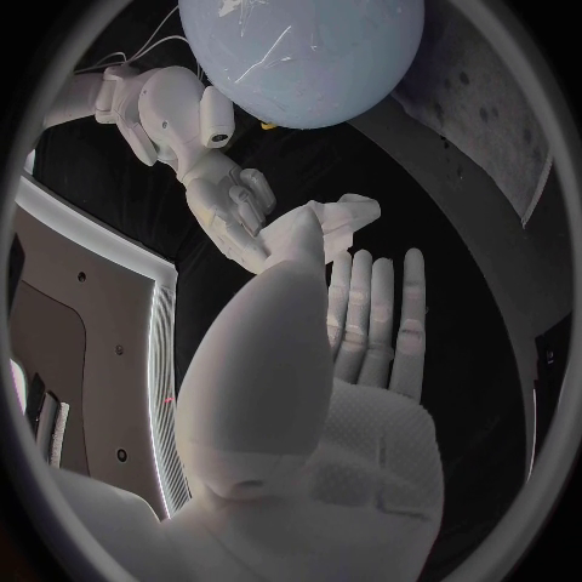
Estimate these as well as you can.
* **range offset pixel <188, 260> behind pixel <190, 346>:** 12.6 inches
* **pixel <192, 291> or pixel <220, 275> in front:** pixel <220, 275>
* **farthest of pixel <166, 273> and pixel <169, 414>:** pixel <166, 273>
